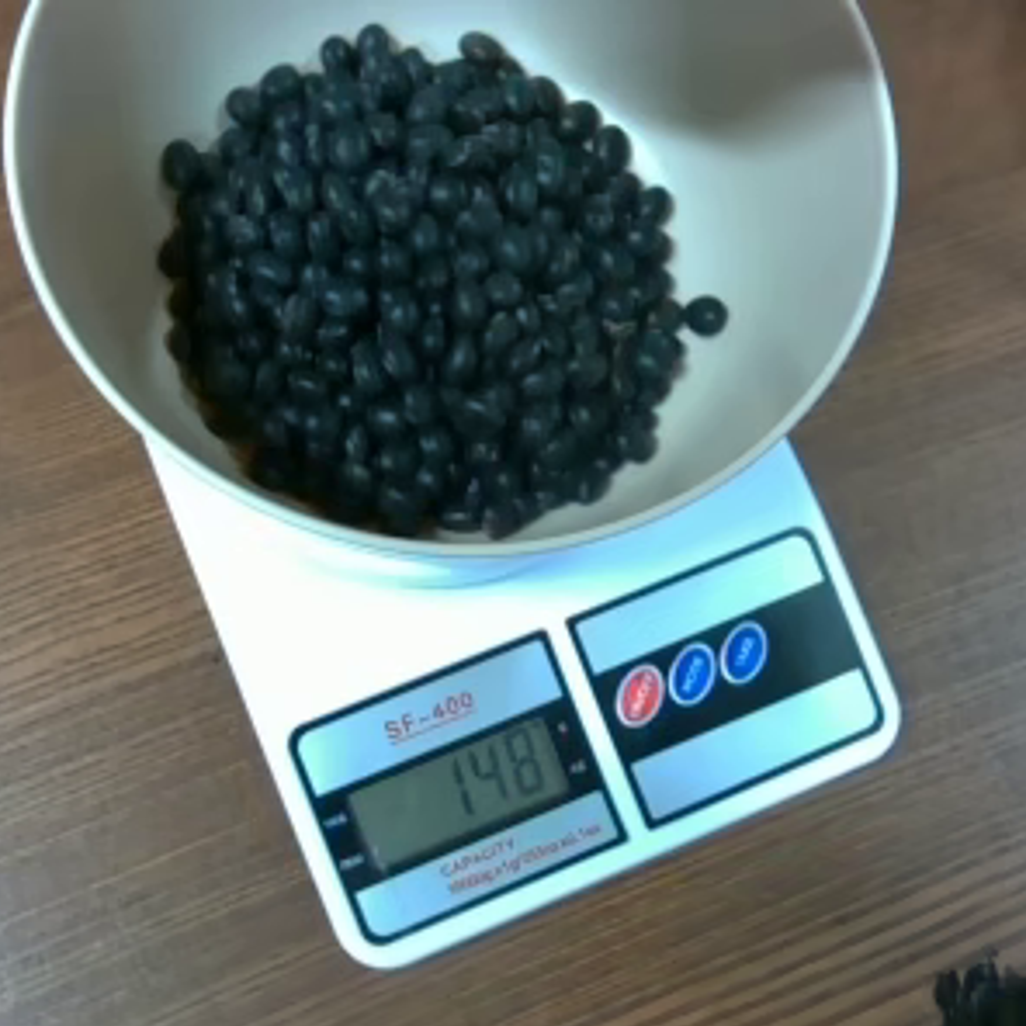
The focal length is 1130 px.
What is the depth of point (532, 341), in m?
0.250
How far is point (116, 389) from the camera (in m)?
0.198
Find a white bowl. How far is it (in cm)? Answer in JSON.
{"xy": [740, 81], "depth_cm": 25.2}
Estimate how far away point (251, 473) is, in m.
0.250
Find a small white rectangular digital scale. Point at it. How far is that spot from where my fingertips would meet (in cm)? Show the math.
Where the fingertips would meet: pixel (443, 1024), depth ≈ 9.5 cm
Small white rectangular digital scale: pixel (532, 726), depth ≈ 27.4 cm
Forward = object depth - fingertip depth = 27.4 - 9.5 = 17.9 cm
Right of the fingertips ≈ 2.0 cm
Down from the fingertips ≈ -1.0 cm
Distance = √(forward² + right² + down²) = √(17.9² + 2.0² + (-1.0)²) = 18.0 cm
